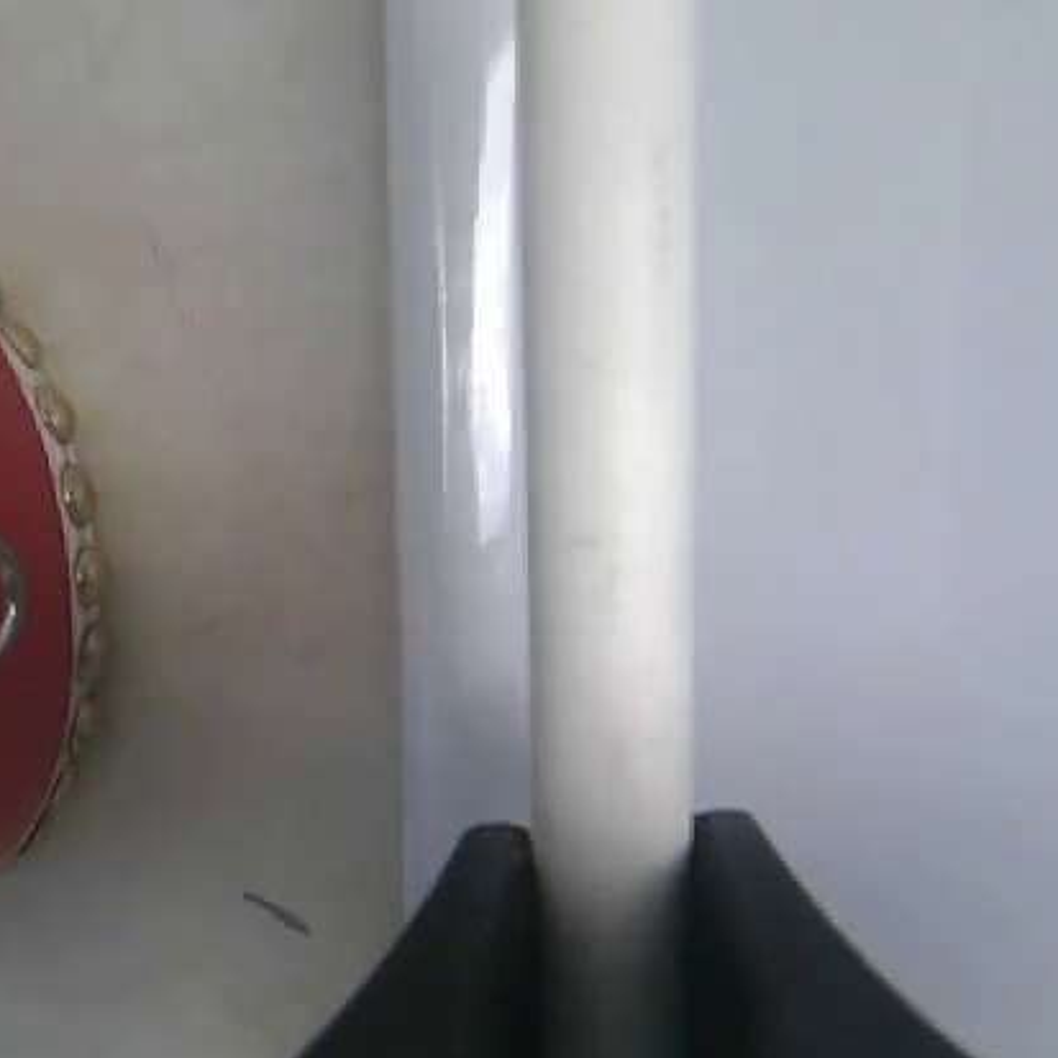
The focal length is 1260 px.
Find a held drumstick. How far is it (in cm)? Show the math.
Location: (608, 436)
Edge pixels: (532, 614), (693, 614)
Size in the image = 693 - 532 = 161 px
Actual size ≈ 1.3 cm
Depth = focal length · actual size / size in the image = 1260 · 1.3 / 161 = 10.2 cm
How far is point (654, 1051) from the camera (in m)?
0.103
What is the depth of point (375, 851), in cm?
18.6
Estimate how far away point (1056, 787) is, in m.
0.136
